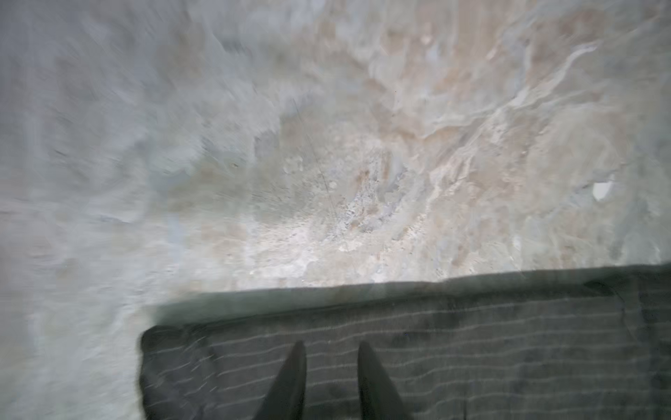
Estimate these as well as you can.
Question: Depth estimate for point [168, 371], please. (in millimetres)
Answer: I'd say 144 mm.

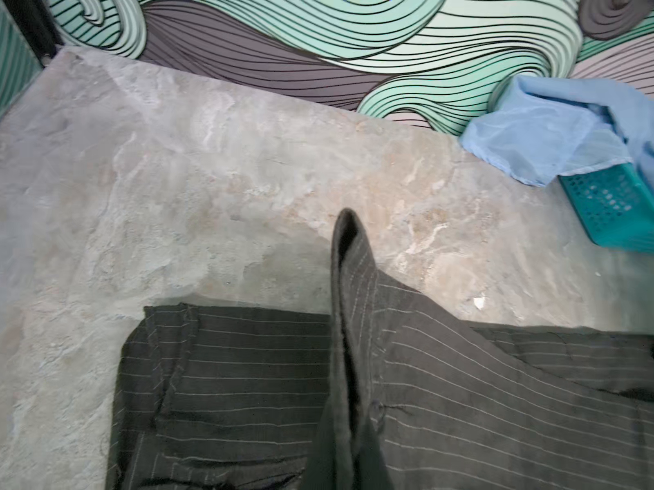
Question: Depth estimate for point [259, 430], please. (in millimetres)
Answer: I'd say 223 mm.

